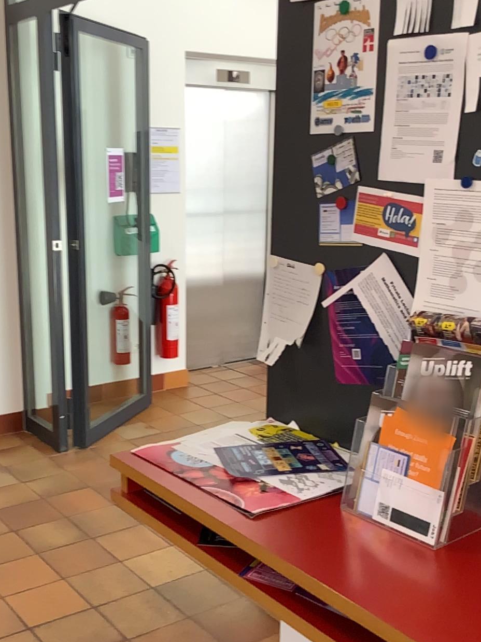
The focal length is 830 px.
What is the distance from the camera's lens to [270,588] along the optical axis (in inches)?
60.5

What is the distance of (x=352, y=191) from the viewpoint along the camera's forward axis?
198 cm

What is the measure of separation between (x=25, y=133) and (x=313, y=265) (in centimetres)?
301

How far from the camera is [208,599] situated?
9.97ft

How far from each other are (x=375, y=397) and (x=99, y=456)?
2907mm

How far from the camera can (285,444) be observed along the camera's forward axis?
207 cm

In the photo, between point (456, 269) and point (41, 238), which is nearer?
point (456, 269)

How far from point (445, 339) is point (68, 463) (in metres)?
3.08

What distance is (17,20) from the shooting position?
4.50 metres

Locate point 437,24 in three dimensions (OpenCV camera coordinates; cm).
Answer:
(40, -61, 172)

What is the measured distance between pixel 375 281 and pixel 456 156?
34 cm

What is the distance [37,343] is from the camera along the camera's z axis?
4868 millimetres

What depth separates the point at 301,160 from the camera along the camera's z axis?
209 cm

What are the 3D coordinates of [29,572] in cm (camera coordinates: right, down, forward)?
(-83, 99, 320)

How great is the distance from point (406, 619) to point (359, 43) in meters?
1.25

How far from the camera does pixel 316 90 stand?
2.02m

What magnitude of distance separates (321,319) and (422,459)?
57 centimetres

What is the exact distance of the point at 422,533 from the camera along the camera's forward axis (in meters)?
1.61

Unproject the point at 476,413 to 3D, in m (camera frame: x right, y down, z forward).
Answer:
(0.46, 0.18, 1.63)
